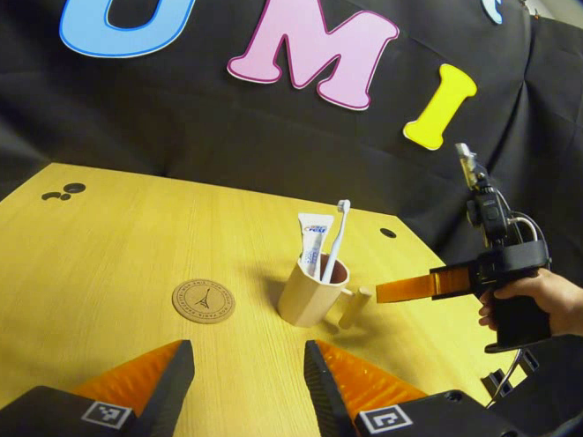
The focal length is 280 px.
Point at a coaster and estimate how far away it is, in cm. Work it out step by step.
Location: (202, 300)
Opposite edges: (172, 301), (235, 301)
Apparent size = 235 - 172 = 63 px
Physical size ~ 9.0 cm
Depth = focal length * physical size / apparent size = 280 * 9.0 / 63 = 40.0 cm
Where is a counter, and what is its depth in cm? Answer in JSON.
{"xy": [62, 267], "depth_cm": 35.0}
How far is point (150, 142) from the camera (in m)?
0.638
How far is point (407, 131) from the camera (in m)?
0.666
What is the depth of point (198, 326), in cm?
34.0
